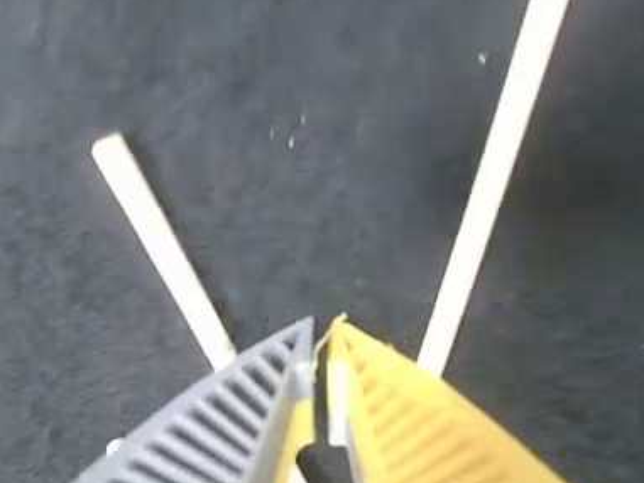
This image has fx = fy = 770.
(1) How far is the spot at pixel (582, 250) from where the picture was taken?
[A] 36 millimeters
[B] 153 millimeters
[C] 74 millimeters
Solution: [B] 153 millimeters
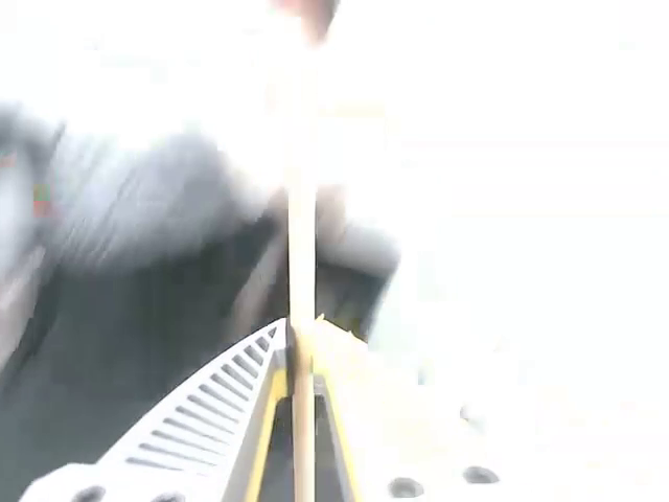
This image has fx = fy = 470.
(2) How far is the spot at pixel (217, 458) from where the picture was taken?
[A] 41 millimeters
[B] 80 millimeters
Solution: [B] 80 millimeters
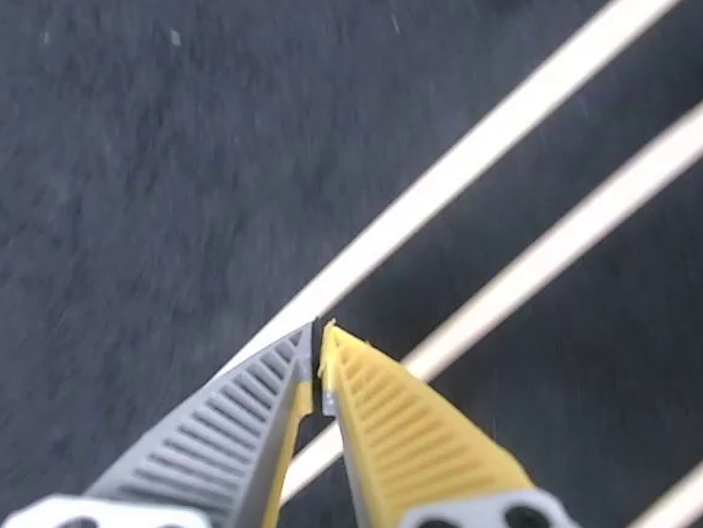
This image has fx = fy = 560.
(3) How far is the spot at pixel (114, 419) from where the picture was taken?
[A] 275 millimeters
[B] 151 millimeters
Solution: [B] 151 millimeters
